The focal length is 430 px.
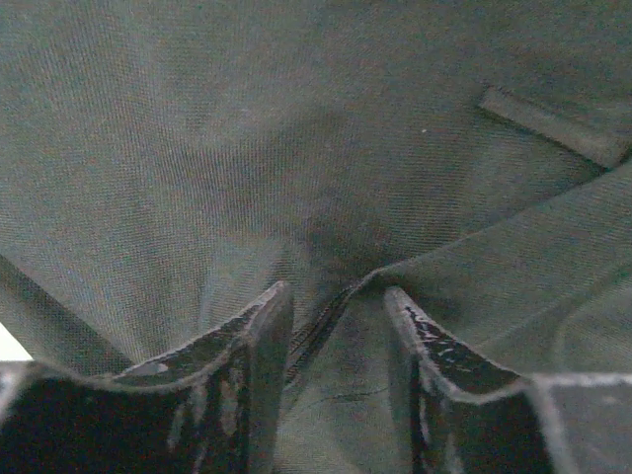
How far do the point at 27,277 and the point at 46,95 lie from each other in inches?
2.98

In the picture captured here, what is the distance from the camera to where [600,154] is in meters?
0.12

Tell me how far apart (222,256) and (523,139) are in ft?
0.36

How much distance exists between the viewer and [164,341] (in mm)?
179

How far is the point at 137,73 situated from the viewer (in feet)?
0.47

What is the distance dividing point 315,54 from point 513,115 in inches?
2.51

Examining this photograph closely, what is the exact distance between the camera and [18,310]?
0.18 metres

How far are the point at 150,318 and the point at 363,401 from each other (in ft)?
0.30

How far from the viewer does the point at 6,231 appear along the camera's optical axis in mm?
164

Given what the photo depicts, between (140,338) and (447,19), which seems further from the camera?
(140,338)

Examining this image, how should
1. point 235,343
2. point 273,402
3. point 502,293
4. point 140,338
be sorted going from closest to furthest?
point 235,343 → point 273,402 → point 502,293 → point 140,338

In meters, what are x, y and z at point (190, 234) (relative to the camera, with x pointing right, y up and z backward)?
(-0.045, 0.001, -0.160)

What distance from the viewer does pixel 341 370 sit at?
0.17 m

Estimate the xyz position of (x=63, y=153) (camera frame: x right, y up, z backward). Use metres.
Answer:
(-0.086, 0.029, -0.154)

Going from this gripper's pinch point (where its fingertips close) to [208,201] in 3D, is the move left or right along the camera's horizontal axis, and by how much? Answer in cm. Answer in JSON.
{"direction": "left", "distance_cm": 4.5}

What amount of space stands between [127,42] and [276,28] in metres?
0.05

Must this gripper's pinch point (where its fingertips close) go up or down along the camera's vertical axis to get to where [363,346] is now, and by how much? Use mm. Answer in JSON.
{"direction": "down", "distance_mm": 24}

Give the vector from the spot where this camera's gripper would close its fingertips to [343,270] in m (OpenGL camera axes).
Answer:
(0.002, 0.006, -0.004)

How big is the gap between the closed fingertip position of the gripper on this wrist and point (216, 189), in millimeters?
54

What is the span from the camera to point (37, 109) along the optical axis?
149mm

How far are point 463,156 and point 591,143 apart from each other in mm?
38

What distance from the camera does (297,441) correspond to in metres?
0.20

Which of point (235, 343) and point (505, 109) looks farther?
point (505, 109)

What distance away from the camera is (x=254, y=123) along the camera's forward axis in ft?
0.46

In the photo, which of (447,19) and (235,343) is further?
(447,19)

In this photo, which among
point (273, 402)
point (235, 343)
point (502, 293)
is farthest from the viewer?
point (502, 293)

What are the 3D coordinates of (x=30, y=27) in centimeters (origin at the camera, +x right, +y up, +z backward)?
(-8.9, 6.6, -14.1)
